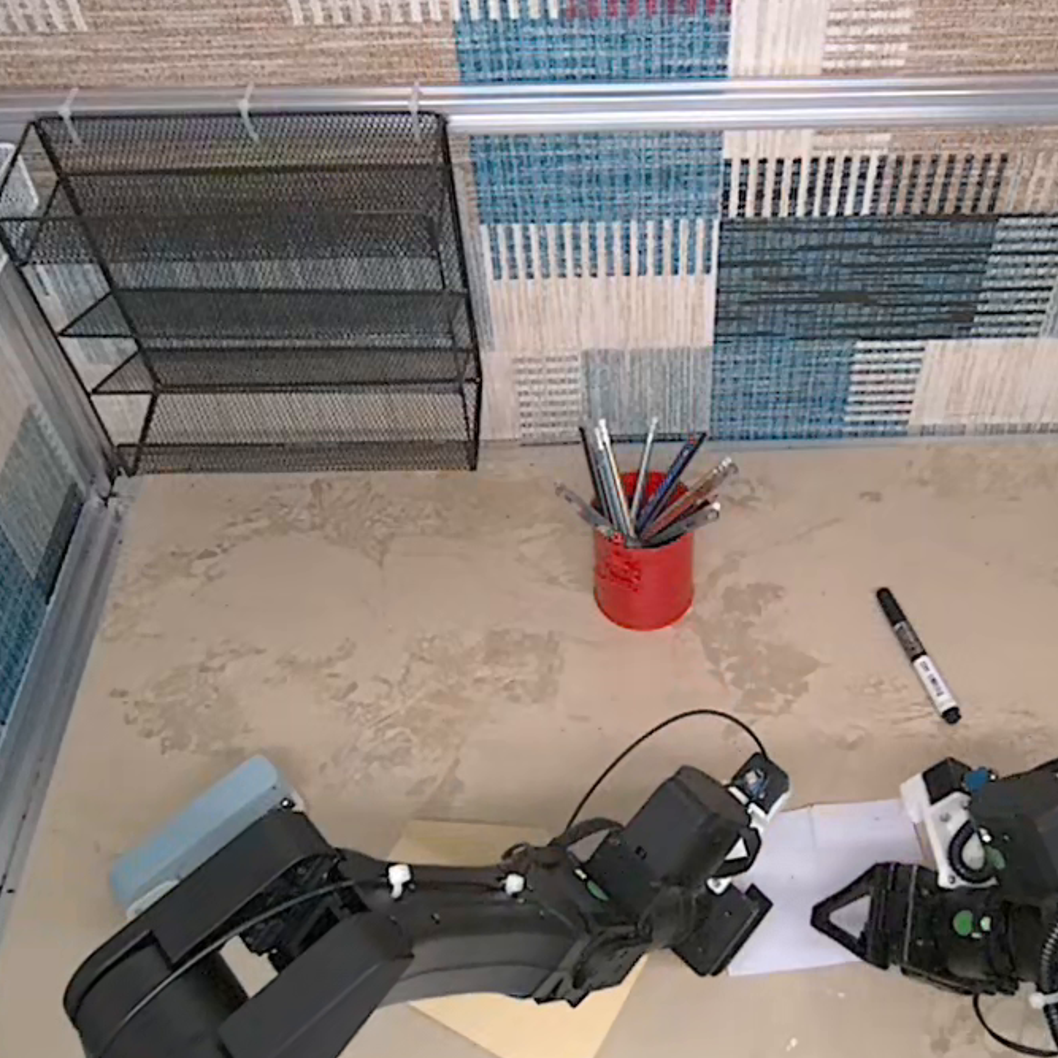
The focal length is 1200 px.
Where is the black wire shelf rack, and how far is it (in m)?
(226, 291), 1.105 m
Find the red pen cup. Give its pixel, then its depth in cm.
(641, 582), 103.6 cm
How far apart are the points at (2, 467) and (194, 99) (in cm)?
39.3
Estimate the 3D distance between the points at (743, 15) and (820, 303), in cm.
30.1
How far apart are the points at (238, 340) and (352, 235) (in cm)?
17.0
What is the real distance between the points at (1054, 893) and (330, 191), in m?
0.797
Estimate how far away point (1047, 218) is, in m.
1.072
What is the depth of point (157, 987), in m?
0.489
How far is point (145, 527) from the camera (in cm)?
120.0
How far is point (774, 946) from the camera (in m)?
0.888
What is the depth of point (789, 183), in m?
1.041
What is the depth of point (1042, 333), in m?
1.181
